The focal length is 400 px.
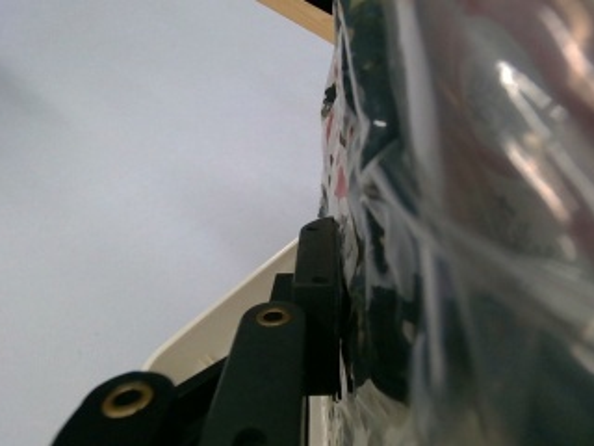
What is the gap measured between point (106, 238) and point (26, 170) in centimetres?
10.1

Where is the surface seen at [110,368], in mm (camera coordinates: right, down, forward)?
(-109, 86, 248)

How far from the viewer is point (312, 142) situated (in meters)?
0.36

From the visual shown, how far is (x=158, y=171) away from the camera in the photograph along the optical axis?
337mm

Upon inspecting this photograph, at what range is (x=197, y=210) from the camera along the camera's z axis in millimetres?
315

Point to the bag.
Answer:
[516, 242]

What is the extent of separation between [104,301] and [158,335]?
0.04 m

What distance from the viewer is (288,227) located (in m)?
0.31

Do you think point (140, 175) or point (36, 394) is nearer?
point (36, 394)

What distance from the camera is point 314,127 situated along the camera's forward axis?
0.37 meters

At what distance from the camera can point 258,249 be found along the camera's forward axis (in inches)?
11.64

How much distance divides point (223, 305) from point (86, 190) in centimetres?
17.7

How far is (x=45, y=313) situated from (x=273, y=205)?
165 millimetres

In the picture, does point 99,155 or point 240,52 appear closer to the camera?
point 99,155

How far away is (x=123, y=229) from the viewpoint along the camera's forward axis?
0.30 meters

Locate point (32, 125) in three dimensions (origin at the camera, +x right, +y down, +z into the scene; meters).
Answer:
(-0.225, -0.084, 0.365)

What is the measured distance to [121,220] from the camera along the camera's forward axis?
307 mm
